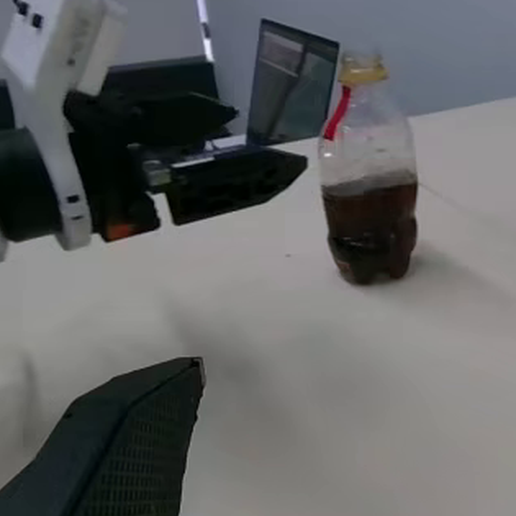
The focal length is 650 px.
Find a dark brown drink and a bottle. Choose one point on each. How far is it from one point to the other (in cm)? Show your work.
Dark brown drink: at (372, 226), depth ≈ 41.3 cm
Bottle: at (369, 172), depth ≈ 39.0 cm
Offset across the image ≈ 3.0 cm
Depth offset = 41.3 − 39.0 = 2.3 cm
Total distance = √(offset across the image² + depth offset²) = √(3.0² + 2.3²) = 3.8 cm
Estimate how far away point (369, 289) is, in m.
0.444
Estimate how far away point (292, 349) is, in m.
0.388
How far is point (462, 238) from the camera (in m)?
0.499
